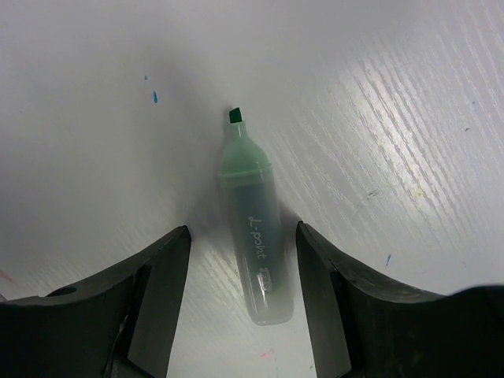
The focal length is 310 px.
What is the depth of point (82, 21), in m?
0.124
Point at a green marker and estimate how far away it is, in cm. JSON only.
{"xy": [246, 176], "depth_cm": 13.6}
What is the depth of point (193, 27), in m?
0.124
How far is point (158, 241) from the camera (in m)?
0.121
